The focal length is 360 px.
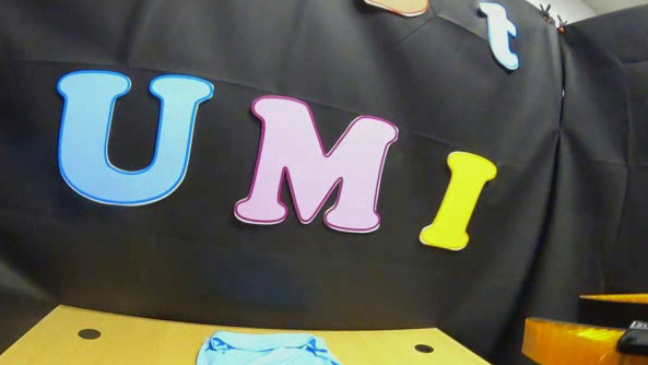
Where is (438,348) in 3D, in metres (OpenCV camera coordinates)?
(0.321, 0.484, 0.800)

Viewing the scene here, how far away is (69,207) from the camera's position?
2.015 feet

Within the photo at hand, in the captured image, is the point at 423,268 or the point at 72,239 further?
the point at 423,268

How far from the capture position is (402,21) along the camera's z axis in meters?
0.826

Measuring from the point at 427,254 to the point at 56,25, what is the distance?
1.153 metres

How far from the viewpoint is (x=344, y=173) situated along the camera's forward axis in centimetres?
79.6

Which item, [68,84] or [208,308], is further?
[208,308]

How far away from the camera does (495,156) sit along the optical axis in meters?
0.927

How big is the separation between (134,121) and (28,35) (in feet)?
1.379

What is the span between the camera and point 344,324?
84.6 cm

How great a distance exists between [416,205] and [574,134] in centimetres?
66.7

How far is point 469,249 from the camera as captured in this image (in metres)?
0.929

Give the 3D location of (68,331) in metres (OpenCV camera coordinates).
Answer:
(-0.555, 0.349, 0.543)

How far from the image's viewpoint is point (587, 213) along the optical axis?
87.6 cm

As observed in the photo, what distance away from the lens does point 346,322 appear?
847 millimetres

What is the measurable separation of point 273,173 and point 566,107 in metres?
1.030

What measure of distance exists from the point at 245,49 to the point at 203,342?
0.746m

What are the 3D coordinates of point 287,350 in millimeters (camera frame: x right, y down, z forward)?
(-73, 414, 680)

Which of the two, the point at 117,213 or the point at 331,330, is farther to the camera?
the point at 331,330

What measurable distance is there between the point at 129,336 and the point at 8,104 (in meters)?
0.677

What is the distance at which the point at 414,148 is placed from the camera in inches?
33.52
